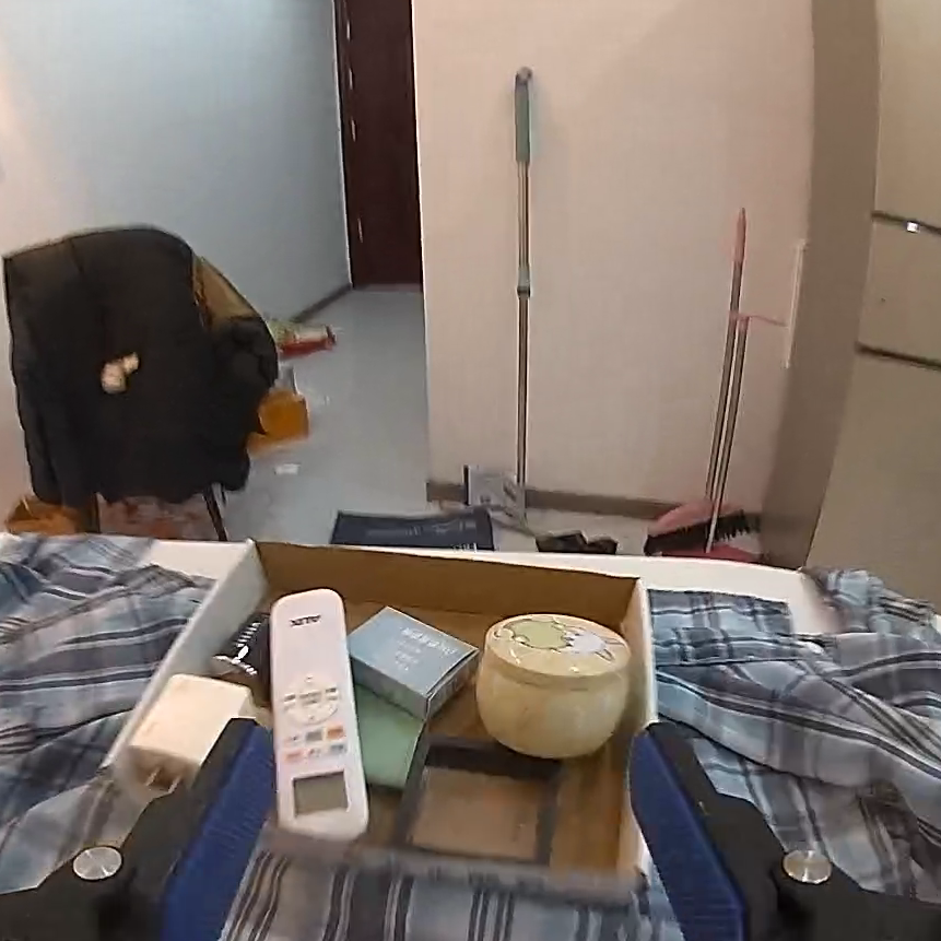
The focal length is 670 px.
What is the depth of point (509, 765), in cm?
30.8
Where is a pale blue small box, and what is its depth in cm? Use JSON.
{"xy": [409, 661], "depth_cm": 34.4}
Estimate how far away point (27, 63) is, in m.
1.373
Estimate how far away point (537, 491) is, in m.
1.860
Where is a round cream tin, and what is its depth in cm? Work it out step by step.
Pixel: (553, 686)
Edge pixels: (477, 667), (628, 705)
Span in the image = √((628 − 477)² + (705 − 667)²) = 156 px
Physical span ≈ 7.2 cm
Distance from the camera = focal length × physical span ÷ span in the image = 670 × 7.2 ÷ 156 = 30.9 cm
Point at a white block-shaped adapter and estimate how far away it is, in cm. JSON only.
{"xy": [179, 719], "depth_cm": 29.2}
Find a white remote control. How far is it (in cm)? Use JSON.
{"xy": [316, 708], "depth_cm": 31.3}
